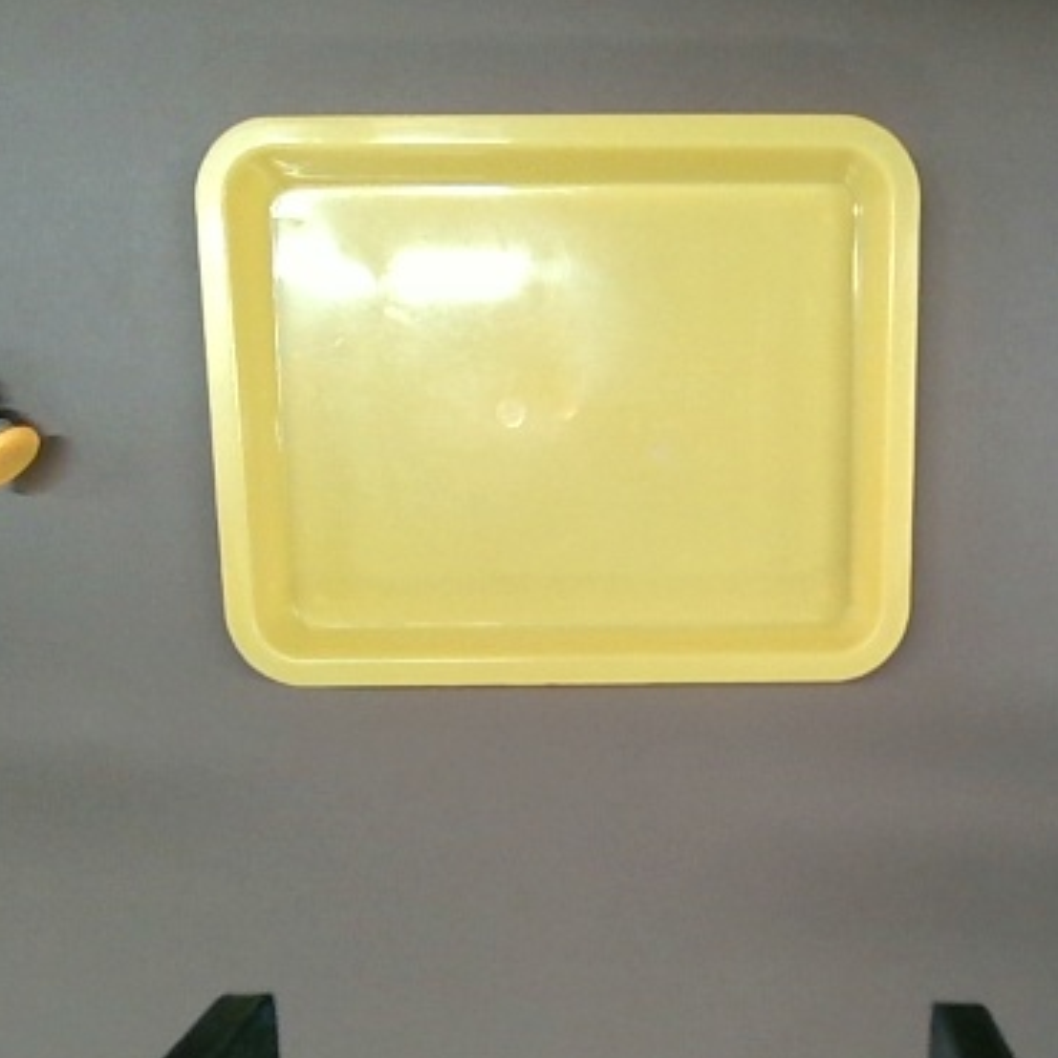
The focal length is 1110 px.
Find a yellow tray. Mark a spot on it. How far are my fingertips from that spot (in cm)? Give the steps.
Where the fingertips would meet: pixel (613, 1027), depth ≈ 16.4 cm
Yellow tray: pixel (560, 382), depth ≈ 55.0 cm
Forward = object depth - fingertip depth = 55.0 - 16.4 = 38.6 cm
Right of the fingertips ≈ -5.2 cm
Down from the fingertips ≈ -17.9 cm
Straight-line distance = √(forward² + right² + down²) = √(38.6² + (-5.2)² + (-17.9)²) = 42.9 cm
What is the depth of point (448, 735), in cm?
57.8
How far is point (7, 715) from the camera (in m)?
0.57
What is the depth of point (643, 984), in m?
0.60
